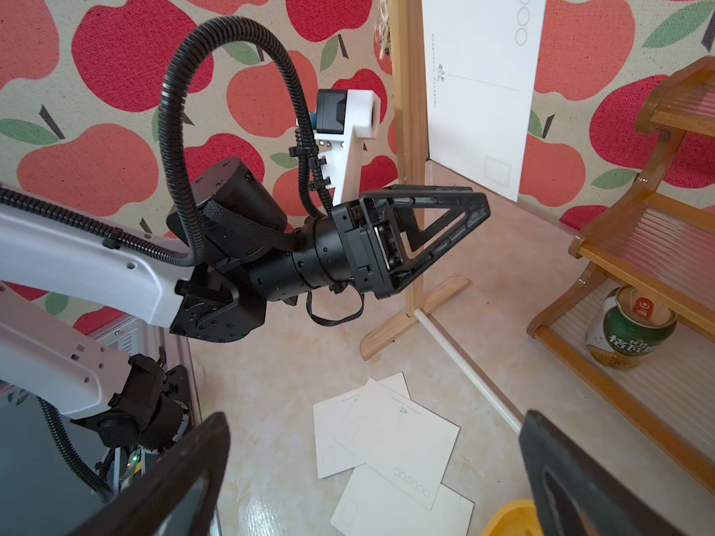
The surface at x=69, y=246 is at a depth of 21 cm.
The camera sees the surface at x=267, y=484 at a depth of 41 cm.
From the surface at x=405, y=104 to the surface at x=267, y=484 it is 46 cm.
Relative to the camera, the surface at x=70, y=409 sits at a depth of 34 cm.
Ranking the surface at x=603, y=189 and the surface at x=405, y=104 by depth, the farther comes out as the surface at x=603, y=189.
